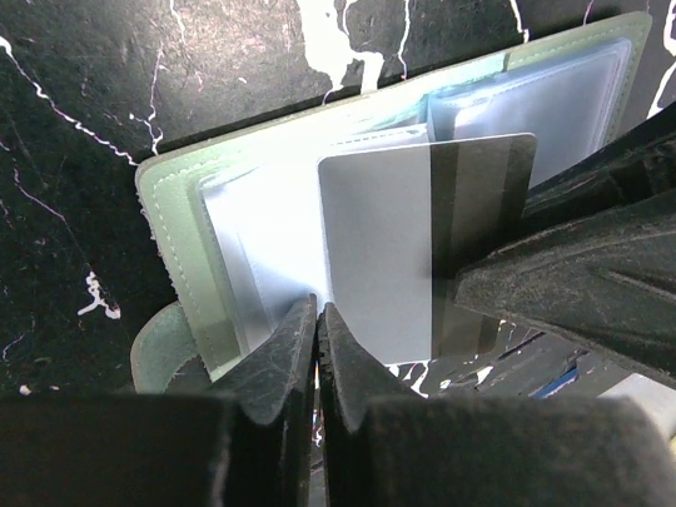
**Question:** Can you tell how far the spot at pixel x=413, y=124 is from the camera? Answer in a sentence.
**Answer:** The depth of the spot at pixel x=413, y=124 is 129 millimeters.

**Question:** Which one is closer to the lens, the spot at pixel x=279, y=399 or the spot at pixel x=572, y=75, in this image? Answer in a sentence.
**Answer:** Comparing how far the spot at pixel x=279, y=399 and the spot at pixel x=572, y=75 are from the camera, the nearer is the spot at pixel x=279, y=399.

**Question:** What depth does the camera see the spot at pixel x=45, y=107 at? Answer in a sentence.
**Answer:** Relative to the camera, the spot at pixel x=45, y=107 sits at a depth of 88 millimeters.

